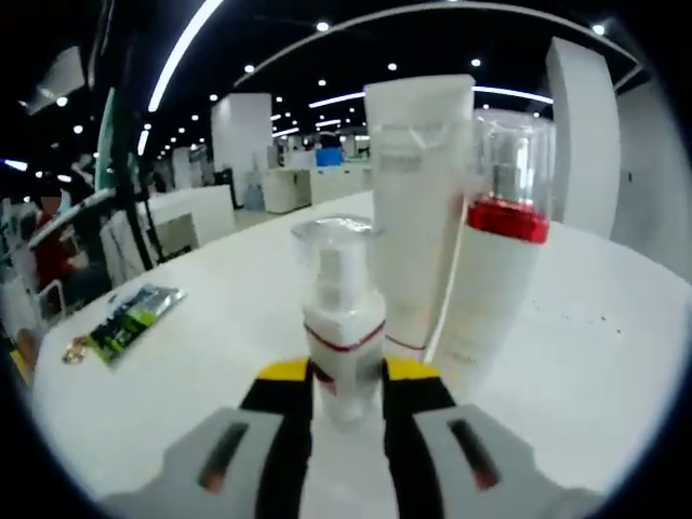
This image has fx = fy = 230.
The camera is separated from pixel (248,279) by 28 cm.
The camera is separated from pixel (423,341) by 13 cm.
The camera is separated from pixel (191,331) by 19 cm.
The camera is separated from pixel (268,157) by 328 cm.
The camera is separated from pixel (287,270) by 30 cm.
